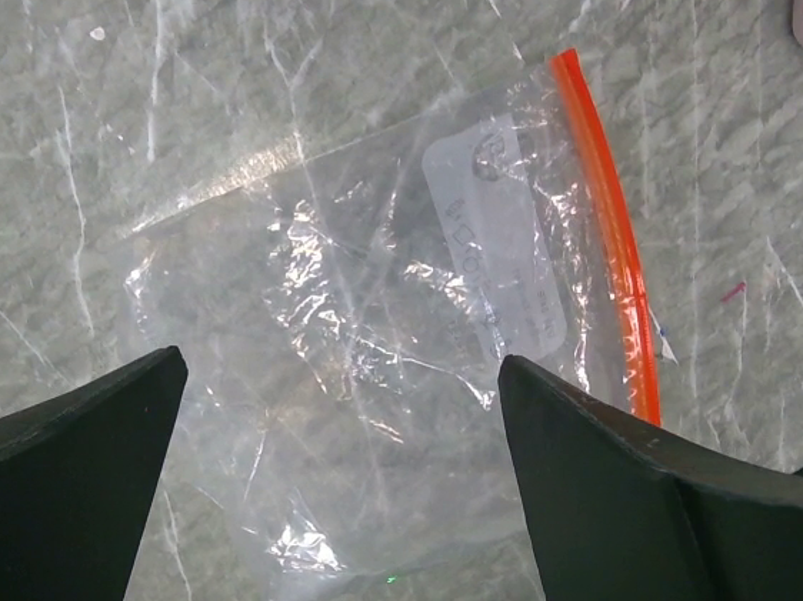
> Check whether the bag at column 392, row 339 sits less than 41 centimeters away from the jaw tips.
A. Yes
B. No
A
